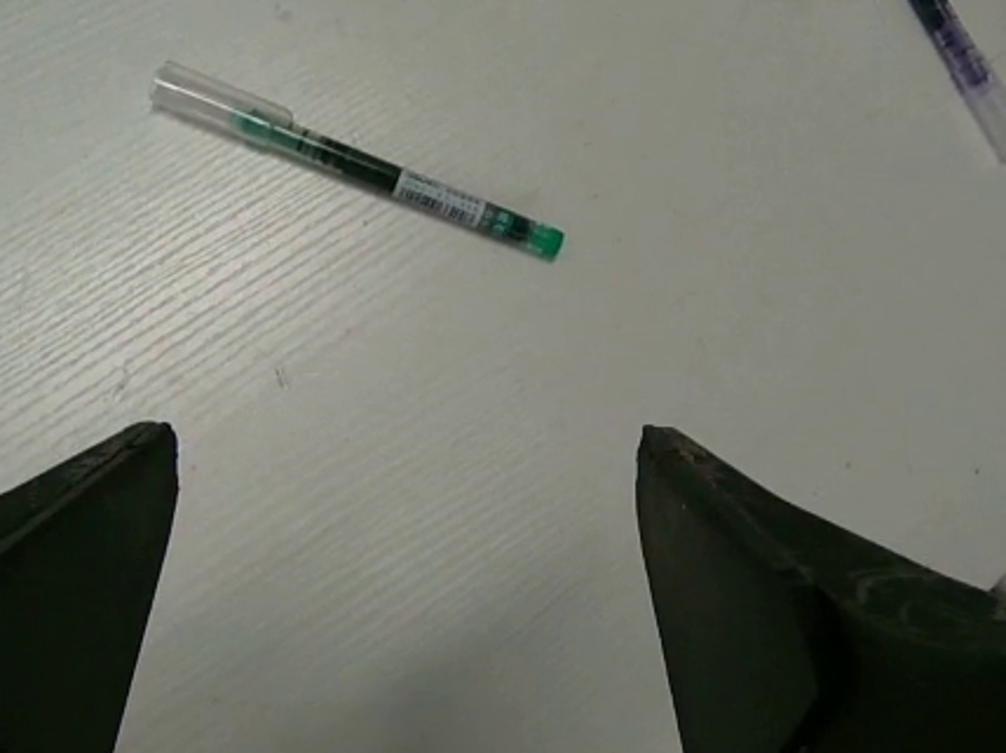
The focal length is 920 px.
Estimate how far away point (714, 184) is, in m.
0.329
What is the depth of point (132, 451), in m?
0.130
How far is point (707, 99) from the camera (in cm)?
33.3
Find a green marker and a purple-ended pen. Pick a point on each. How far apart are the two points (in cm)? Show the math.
Green marker: pixel (209, 104), depth ~ 29.8 cm
Purple-ended pen: pixel (976, 80), depth ~ 35.5 cm
Offset across the image ~ 28.5 cm
Depth offset = 35.5 - 29.8 = 5.7 cm
Total distance = sqrt(offset across the image**2 + depth offset**2) = sqrt(28.5**2 + 5.7**2) = 29.1 cm
